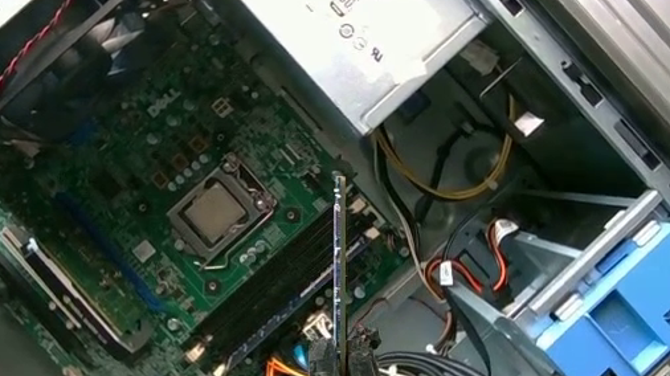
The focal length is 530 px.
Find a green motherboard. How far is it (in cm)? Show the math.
Pixel: (170, 221)
Edges: (34, 337), (294, 114)
Size in pixels = sqrt((294 - 34)**2 + (337 - 114)**2) = 343 px
Real size ~ 24.4 cm
Depth = focal length * real size / size in pixels = 530 * 24.4 / 343 = 37.7 cm
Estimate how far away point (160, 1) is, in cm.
33.3
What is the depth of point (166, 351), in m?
0.371
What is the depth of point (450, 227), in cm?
38.9
